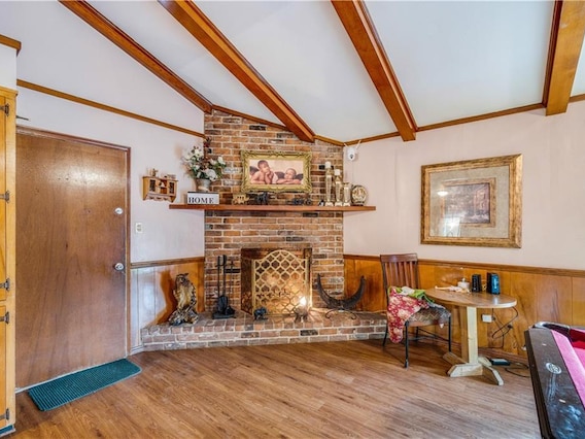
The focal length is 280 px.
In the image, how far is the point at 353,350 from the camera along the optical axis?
3.00 meters

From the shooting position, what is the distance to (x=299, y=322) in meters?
3.28

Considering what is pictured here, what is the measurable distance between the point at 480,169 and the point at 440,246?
3.03ft

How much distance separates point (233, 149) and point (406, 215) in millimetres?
2376

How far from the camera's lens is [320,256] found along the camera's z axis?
385 cm

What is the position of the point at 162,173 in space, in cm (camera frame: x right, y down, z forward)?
(-151, -53, 325)

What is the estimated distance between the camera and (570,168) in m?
2.50

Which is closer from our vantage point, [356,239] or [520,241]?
[520,241]

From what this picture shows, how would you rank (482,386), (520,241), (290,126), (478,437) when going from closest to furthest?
(478,437) < (482,386) < (520,241) < (290,126)

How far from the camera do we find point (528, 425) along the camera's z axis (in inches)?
73.1

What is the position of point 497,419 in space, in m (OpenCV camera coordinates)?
(1.42, 1.38, 1.92)

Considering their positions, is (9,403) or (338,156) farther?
(338,156)

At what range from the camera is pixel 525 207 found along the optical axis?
8.86 feet

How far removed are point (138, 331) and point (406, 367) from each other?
9.02 feet

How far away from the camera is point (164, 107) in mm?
3257

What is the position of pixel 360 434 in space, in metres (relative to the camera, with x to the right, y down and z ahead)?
(0.44, 1.39, 1.80)

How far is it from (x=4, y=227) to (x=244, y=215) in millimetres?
2254

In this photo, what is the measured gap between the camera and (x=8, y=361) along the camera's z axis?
1.84 meters

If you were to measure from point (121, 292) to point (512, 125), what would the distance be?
4.29m

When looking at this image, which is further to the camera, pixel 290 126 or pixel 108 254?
pixel 290 126

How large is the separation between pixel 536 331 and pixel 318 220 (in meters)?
2.66

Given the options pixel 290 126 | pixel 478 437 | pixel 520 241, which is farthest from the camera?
pixel 290 126

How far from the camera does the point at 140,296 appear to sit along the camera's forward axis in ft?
9.92
